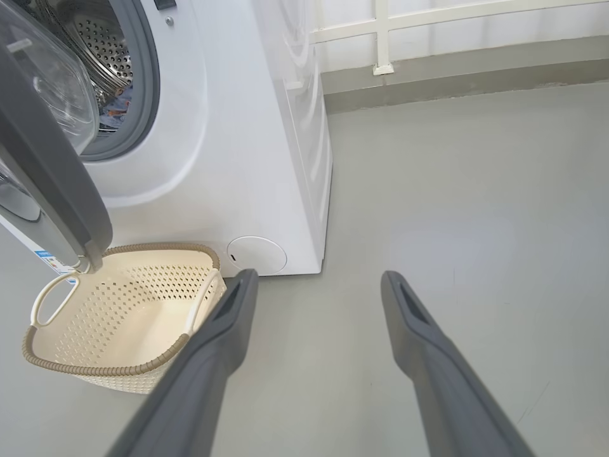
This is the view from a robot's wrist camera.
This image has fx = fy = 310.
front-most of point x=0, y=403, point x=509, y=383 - point x=509, y=383
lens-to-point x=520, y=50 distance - 0.99 m
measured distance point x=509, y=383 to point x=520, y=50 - 1.09 m
